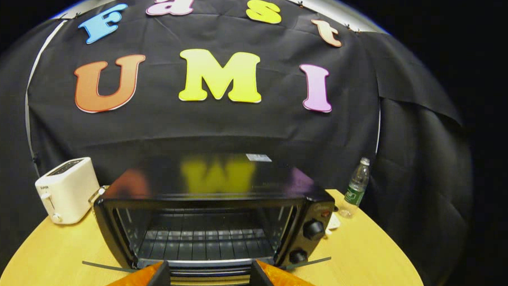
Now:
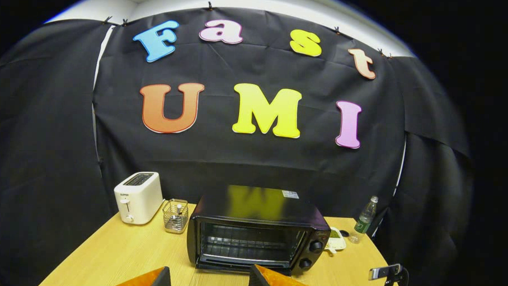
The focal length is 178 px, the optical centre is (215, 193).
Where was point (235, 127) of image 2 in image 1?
[182, 95]
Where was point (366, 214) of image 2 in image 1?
[357, 181]
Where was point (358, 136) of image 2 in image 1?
[328, 100]
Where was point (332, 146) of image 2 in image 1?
[300, 110]
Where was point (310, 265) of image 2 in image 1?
[305, 257]
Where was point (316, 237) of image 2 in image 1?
[314, 214]
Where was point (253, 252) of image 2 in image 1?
[216, 246]
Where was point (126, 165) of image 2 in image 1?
[62, 156]
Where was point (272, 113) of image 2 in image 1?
[226, 77]
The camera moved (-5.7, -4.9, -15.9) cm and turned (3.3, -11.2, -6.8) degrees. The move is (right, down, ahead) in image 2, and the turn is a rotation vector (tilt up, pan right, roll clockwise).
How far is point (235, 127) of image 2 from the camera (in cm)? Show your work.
Match in image 1: (182, 95)
Lens distortion: too large to triangulate
Depth ≈ 77.8 cm
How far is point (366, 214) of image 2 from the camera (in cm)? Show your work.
Match in image 1: (357, 181)
Lens distortion: too large to triangulate
Depth ≈ 46.9 cm
